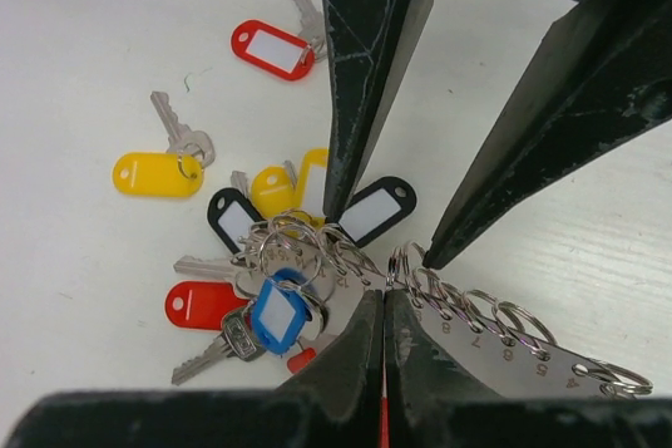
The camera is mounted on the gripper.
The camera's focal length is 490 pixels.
If we want the yellow-tagged key at (163, 175) and the blue-tagged key at (280, 315) less likely to touch, which way should the yellow-tagged key at (163, 175) be nudged sideways in the picture, right or left?
left
If you sort the yellow-tagged key at (163, 175) and the blue-tagged key at (280, 315) by x ascending, which is at index 0, the blue-tagged key at (280, 315) or the yellow-tagged key at (163, 175)?
the yellow-tagged key
Nudging the red-tagged key at (263, 45) sideways with fingers on its left side in the camera's view: toward the gripper or away from the gripper?
toward the gripper
